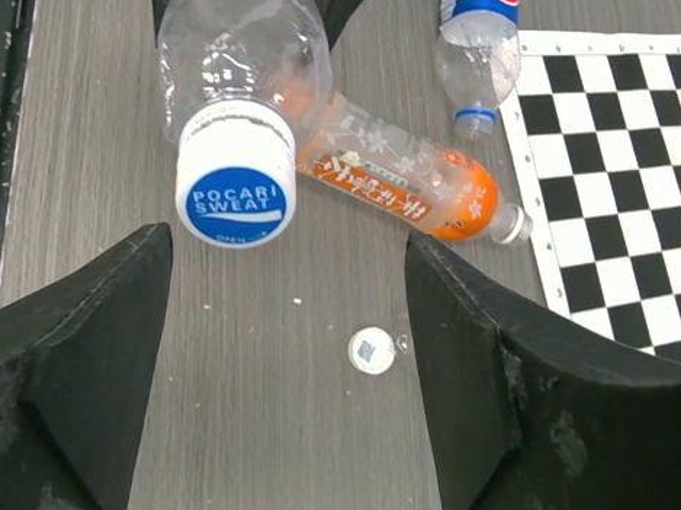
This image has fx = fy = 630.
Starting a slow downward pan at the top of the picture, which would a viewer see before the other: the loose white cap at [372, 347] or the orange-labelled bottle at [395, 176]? the orange-labelled bottle
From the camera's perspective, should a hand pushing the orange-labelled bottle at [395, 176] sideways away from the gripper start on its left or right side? left
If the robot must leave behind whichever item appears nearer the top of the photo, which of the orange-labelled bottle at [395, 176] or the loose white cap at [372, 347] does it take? the loose white cap
